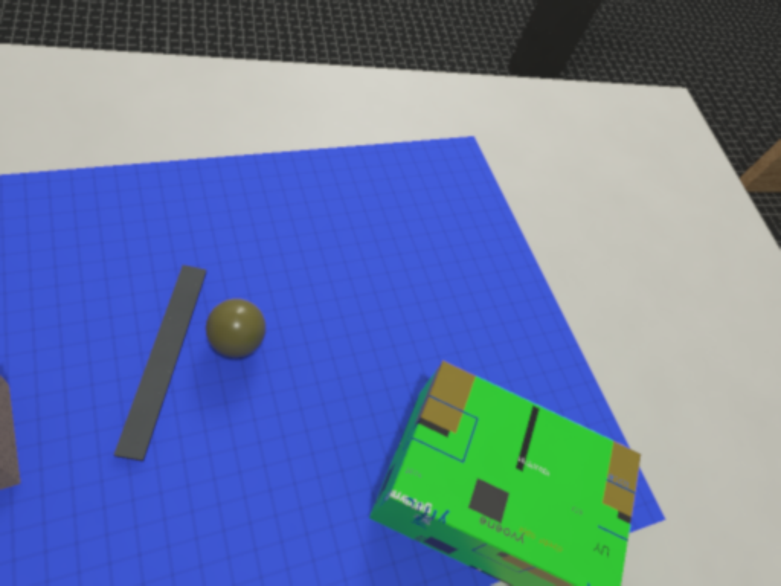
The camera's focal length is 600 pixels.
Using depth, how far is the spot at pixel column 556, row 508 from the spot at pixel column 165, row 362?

262 millimetres

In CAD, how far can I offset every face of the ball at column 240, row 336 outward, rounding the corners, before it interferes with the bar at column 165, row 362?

17 millimetres

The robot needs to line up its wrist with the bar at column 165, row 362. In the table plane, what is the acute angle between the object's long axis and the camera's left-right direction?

84 degrees

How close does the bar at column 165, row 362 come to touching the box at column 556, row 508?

143 millimetres

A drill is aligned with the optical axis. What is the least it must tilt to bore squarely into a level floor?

34 degrees

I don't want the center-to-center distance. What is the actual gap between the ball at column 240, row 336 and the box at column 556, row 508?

113 millimetres

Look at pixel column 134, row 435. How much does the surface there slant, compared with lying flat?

0 degrees

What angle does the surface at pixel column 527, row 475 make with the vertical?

90 degrees

